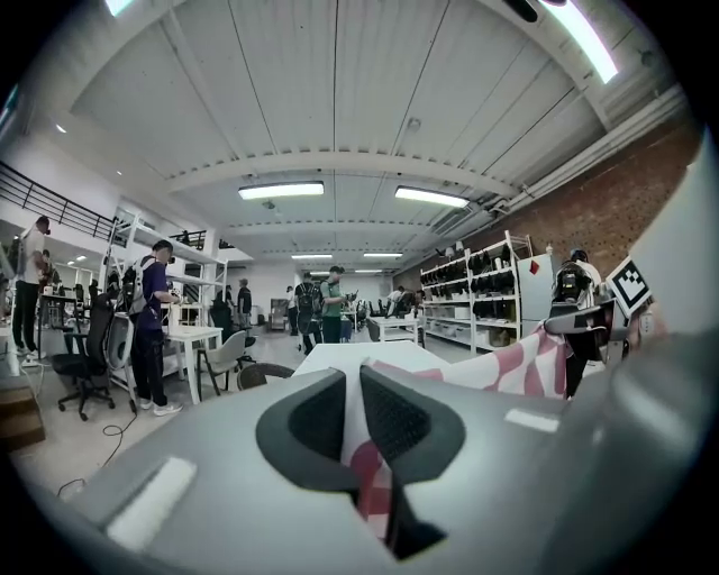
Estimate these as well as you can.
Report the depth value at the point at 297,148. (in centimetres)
169.8 cm

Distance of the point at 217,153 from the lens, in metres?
1.468 m

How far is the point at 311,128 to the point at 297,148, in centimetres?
35.5 cm

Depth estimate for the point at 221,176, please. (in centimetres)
166.5 cm

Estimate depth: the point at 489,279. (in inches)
94.3 in

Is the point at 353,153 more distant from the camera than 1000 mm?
yep

